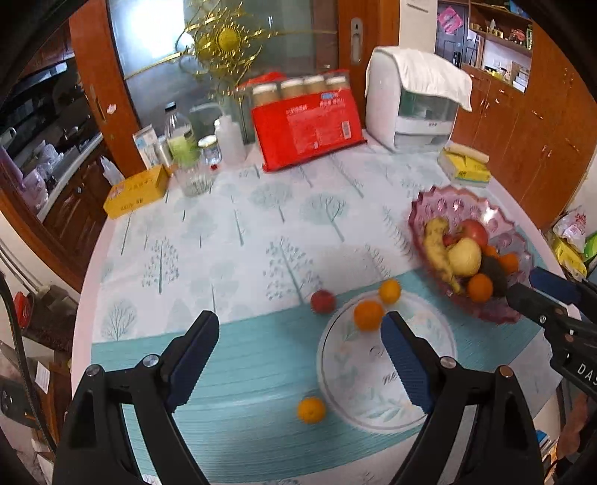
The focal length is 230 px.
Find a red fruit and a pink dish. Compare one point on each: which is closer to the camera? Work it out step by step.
Red fruit: pixel (322, 300), depth ≈ 28.8 cm
Pink dish: pixel (450, 202), depth ≈ 36.0 cm
Depths: 28.8 < 36.0
Closer to the camera: red fruit
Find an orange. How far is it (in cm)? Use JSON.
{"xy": [480, 288], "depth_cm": 24.8}
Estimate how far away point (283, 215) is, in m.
0.420
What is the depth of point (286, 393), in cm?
24.4
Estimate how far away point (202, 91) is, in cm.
47.3
